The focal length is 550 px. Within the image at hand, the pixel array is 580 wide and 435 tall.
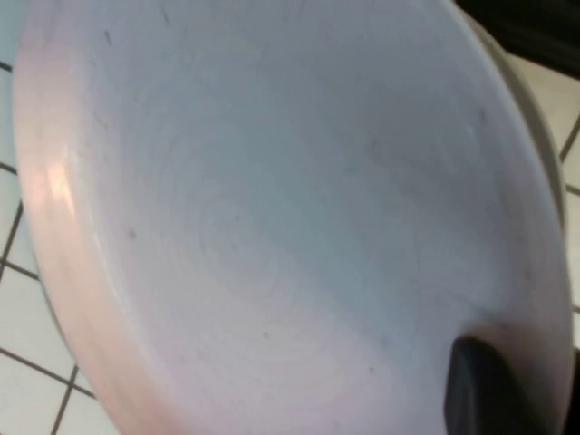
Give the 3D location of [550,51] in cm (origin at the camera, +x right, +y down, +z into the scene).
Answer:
(9.7, -6.3, 20.0)

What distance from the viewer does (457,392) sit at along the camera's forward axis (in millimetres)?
97

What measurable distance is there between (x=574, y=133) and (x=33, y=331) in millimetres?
260

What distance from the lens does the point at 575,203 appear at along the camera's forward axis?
0.735 feet

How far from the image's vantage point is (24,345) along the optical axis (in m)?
0.28

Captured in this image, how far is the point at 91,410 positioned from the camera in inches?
10.86

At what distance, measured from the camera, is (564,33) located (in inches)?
7.59

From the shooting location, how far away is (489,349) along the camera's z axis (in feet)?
0.34

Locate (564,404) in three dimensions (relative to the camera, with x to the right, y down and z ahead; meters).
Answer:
(0.051, 0.033, 0.101)

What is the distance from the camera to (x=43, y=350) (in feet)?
0.90

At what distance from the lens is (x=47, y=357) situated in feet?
0.90

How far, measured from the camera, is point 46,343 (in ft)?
0.90

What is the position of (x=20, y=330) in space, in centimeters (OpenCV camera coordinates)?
(-13.0, 5.3, 27.5)
